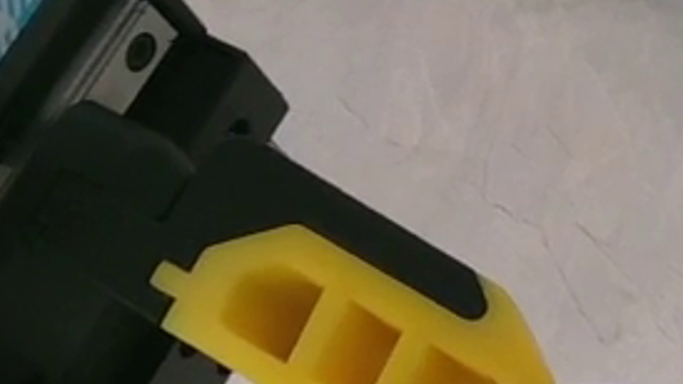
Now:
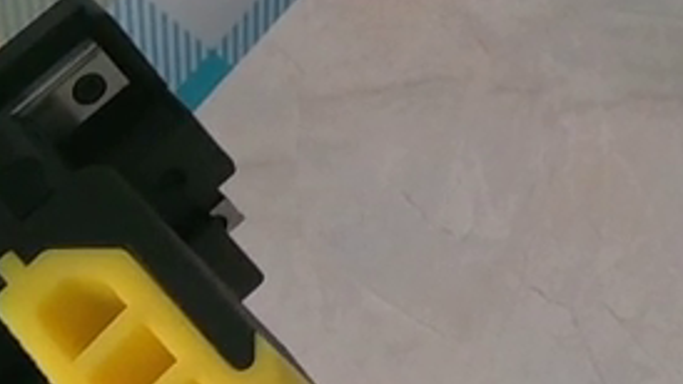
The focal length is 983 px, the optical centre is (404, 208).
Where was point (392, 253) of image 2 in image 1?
[332, 165]
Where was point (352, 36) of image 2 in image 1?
out of view
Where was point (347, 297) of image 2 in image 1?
hidden
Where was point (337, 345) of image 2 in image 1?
hidden
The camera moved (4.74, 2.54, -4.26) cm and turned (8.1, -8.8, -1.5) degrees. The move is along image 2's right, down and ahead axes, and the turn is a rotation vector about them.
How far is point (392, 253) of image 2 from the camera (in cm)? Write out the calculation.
In image 1: (332, 165)
Lens distortion: small
Corrected for the turn = (332, 165) rotated by (-8.1, 8.8, 1.5) degrees = (483, 305)
Disparity in x = 483 − 392 = 91 px
Pixels from centre = 483 − 404 = 79 px
Depth = (focal length × move right − pixels from centre × move ahead) ÷ disparity = (983 × 4.74 − 79 × (-4.26)) ÷ 91 = (4659.42 − (-336.54)) ÷ 91 = 4995.96 ÷ 91 = 54.9 cm
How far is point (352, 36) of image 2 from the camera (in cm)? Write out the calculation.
In image 1: out of view, so can't triangulate
Estimated depth ≈ 66.2 cm
